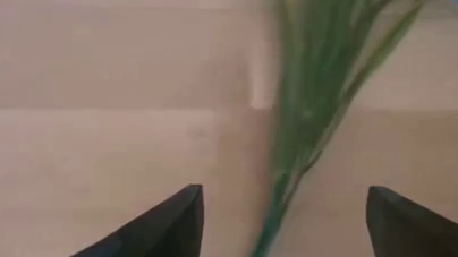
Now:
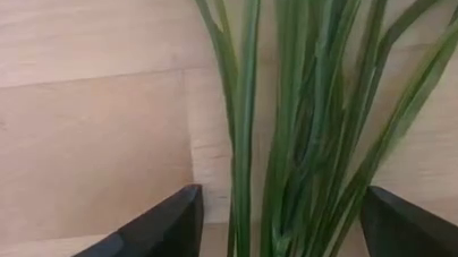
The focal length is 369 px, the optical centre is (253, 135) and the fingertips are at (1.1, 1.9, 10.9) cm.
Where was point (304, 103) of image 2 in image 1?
[324, 36]
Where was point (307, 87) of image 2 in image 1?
[327, 27]
